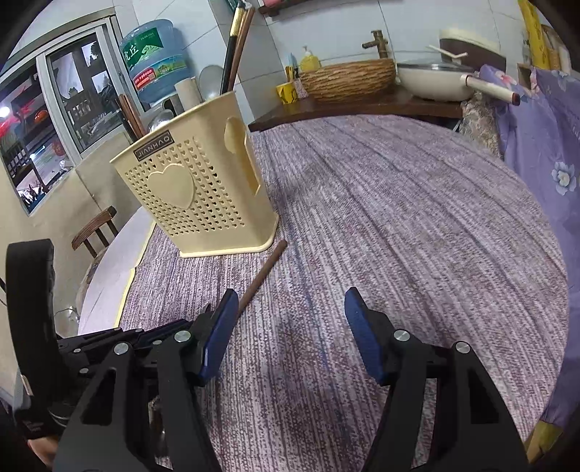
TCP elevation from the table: 0.05 m.
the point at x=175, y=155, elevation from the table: 0.12 m.
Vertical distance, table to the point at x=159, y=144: 0.14 m.
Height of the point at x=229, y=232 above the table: 0.03 m.
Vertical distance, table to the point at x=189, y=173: 0.10 m.
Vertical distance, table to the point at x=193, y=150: 0.12 m.
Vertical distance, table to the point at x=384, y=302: 0.00 m.
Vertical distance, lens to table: 0.15 m.
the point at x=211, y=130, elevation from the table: 0.13 m.
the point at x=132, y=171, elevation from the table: 0.13 m.
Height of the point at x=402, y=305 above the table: 0.00 m.
